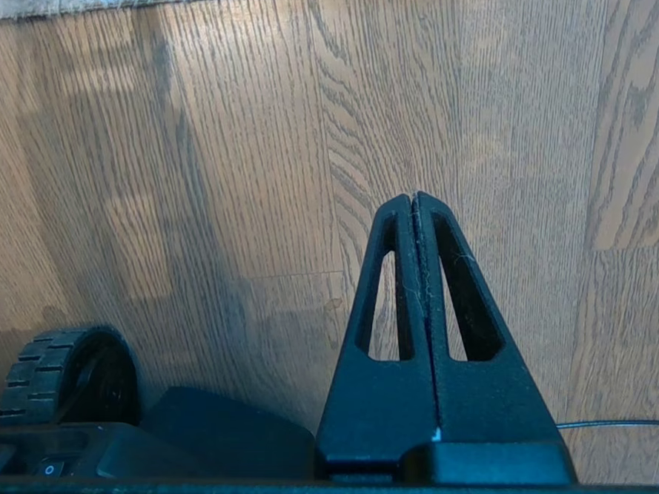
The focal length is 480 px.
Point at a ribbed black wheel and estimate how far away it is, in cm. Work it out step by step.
Pixel: (73, 359)
Endpoints: (6, 377), (135, 374)
Span in the image = sqrt((135 - 6)^2 + (377 - 374)^2) = 129 px
Physical span: about 12.3 cm
Depth = focal length * physical span / span in the image = 480 * 12.3 / 129 = 45.8 cm
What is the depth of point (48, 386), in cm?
42.5
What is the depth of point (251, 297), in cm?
51.5
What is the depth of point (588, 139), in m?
0.44
